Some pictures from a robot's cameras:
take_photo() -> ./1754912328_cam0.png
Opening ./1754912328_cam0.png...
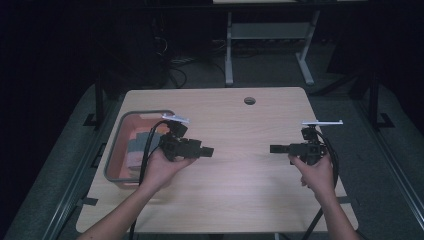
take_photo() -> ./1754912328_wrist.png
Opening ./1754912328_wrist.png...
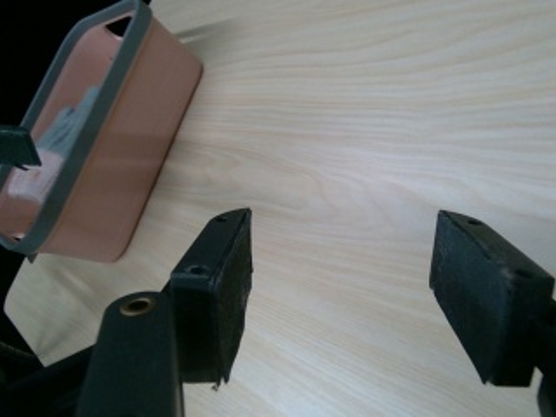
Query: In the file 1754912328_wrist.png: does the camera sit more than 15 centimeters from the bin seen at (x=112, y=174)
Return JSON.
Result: {"value": true}
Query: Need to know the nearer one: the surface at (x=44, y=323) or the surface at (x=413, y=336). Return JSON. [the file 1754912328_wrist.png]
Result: {"value": "surface at (x=413, y=336)"}
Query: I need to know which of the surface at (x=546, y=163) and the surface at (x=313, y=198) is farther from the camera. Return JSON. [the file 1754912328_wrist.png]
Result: {"value": "surface at (x=313, y=198)"}
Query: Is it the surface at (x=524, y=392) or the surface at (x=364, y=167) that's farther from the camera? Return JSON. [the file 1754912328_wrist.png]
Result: {"value": "surface at (x=364, y=167)"}
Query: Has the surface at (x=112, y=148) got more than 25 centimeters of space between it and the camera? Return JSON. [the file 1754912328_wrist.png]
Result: {"value": true}
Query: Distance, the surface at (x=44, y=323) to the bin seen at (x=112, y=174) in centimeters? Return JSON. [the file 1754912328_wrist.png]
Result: {"value_cm": 22.9}
